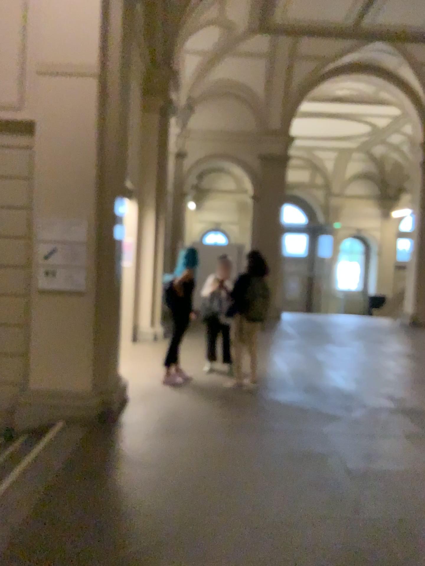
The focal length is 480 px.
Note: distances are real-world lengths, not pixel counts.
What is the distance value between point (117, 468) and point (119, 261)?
6.65ft

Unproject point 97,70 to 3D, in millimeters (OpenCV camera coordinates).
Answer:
(-1041, -1892, 4352)

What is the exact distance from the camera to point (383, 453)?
3928 millimetres

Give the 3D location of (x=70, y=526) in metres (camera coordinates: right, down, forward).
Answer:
(-0.79, 1.36, 2.69)

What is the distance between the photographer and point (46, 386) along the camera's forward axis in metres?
4.43

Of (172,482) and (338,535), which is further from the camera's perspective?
(172,482)

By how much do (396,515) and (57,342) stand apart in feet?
10.0

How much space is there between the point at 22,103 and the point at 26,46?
490 mm

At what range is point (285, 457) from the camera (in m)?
3.76

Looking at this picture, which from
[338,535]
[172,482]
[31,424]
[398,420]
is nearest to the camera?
[338,535]

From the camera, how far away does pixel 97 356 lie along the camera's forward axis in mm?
4598

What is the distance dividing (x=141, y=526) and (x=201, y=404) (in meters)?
2.23

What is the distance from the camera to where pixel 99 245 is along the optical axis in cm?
447

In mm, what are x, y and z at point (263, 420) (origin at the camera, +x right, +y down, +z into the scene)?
(471, 1309, 4570)

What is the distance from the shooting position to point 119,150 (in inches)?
185

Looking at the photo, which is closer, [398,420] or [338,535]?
[338,535]

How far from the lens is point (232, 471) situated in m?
3.49

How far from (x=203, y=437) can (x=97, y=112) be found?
3011 millimetres

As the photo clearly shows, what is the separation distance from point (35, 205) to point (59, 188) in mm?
273

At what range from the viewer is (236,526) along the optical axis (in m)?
2.78

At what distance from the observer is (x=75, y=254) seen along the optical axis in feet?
14.3

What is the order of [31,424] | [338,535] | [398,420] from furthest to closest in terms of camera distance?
[398,420]
[31,424]
[338,535]
